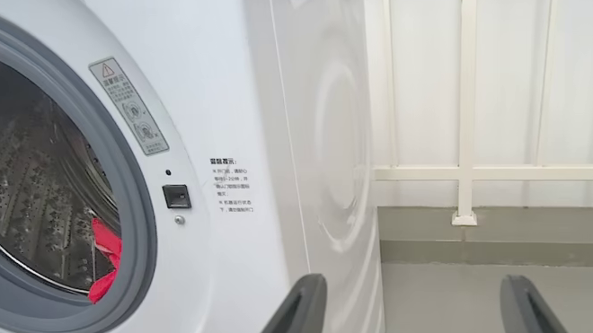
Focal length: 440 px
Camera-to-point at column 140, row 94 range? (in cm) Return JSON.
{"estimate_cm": 38.9}
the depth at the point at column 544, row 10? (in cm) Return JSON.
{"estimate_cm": 95.9}
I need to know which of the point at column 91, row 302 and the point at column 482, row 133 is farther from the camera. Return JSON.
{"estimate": "point at column 482, row 133"}
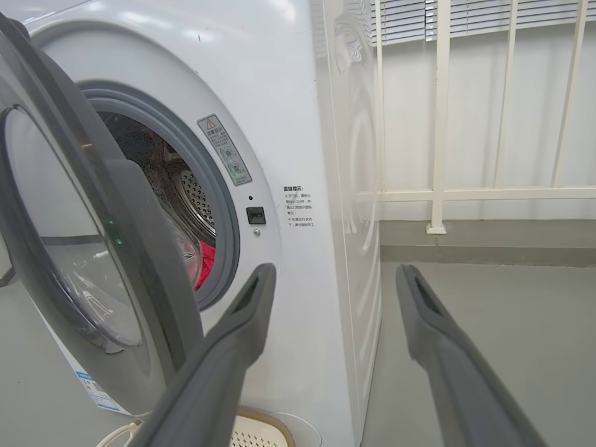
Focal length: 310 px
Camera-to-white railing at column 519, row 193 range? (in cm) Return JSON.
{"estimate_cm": 92.6}
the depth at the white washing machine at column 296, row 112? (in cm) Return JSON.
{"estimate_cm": 28.5}
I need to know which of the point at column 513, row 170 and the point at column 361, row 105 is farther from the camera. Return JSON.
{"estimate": "point at column 513, row 170"}
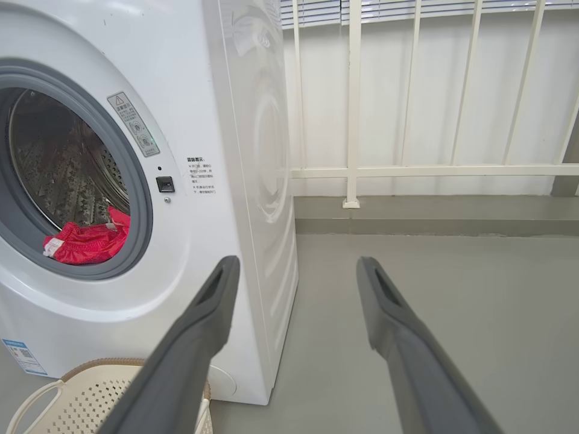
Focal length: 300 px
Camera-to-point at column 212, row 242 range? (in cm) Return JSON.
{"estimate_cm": 38.8}
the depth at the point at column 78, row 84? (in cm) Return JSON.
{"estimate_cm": 34.2}
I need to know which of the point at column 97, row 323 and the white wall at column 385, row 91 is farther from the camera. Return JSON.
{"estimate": "white wall at column 385, row 91"}
